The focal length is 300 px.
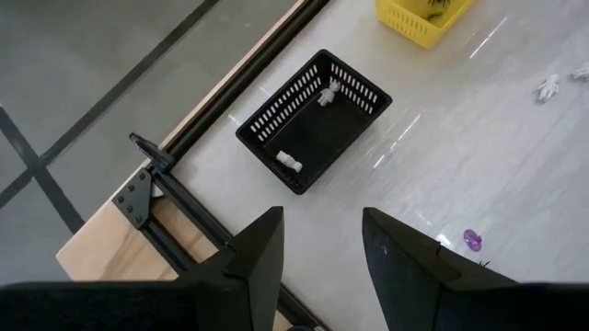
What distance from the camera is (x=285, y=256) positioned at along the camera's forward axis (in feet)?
1.194

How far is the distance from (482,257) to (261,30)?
1.521 metres

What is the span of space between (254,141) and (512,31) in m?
0.374

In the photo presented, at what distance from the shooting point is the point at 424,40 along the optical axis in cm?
38.9

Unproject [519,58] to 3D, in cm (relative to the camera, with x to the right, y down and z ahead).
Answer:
(28.9, -14.4, 38.4)

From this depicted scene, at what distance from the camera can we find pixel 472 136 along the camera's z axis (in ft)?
1.203

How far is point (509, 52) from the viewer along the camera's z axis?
38.8 centimetres

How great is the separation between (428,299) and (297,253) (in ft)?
1.018

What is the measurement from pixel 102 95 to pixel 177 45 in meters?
0.494

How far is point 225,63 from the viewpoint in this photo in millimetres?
1530

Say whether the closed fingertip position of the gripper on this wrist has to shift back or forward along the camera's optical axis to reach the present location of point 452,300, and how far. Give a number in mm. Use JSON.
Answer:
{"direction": "back", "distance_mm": 54}

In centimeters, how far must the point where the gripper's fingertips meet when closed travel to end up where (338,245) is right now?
26.1

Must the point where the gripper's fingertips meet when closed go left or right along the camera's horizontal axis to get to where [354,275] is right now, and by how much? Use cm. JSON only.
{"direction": "right", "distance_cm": 5.7}

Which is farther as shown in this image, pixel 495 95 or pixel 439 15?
pixel 439 15

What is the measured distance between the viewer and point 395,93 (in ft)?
1.309

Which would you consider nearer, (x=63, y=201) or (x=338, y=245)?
(x=338, y=245)

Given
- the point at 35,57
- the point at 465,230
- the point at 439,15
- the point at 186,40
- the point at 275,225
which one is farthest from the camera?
the point at 35,57

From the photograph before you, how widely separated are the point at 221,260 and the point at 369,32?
1.452ft

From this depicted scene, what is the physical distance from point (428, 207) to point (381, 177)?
6.4 cm

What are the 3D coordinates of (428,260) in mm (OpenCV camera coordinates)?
(30, 21, 67)

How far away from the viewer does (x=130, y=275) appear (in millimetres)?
386

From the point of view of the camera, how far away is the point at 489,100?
1.231 ft

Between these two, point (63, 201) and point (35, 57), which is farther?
point (35, 57)

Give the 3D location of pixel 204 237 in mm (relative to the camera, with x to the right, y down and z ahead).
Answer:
(-118, 88, 380)

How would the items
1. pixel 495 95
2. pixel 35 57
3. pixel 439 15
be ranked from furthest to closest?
pixel 35 57 → pixel 439 15 → pixel 495 95

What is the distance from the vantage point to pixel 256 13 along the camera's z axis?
62.72 inches

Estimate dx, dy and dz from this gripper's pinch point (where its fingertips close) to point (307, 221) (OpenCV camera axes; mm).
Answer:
(3, 46, 262)
